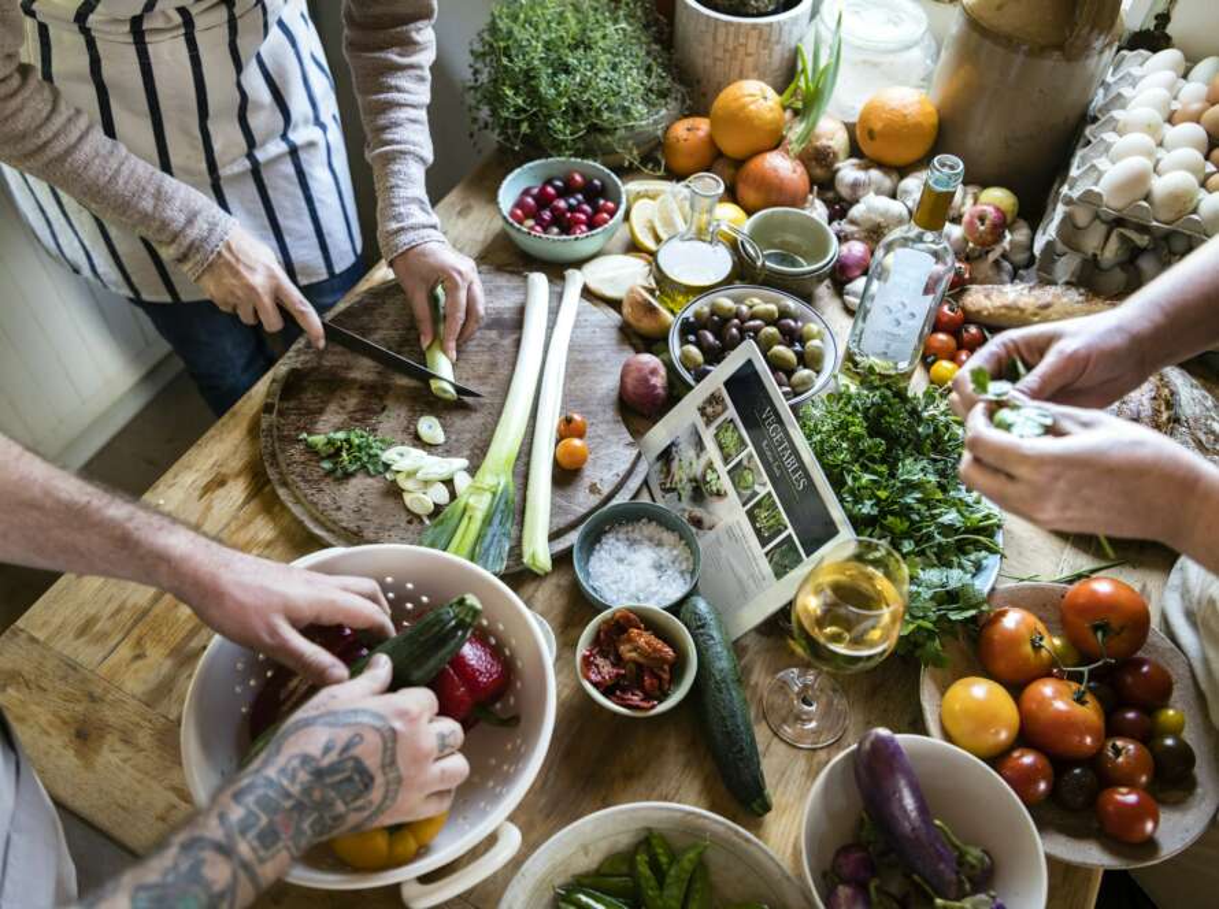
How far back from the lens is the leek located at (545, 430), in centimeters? About 137.1 centimeters
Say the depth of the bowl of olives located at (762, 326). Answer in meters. About 1.393 meters
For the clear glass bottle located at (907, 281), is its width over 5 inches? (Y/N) N
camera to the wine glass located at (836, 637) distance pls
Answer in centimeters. About 109.6 centimeters
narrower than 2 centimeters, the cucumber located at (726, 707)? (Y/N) N
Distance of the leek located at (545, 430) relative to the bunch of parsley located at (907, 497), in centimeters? About 38.5 centimeters
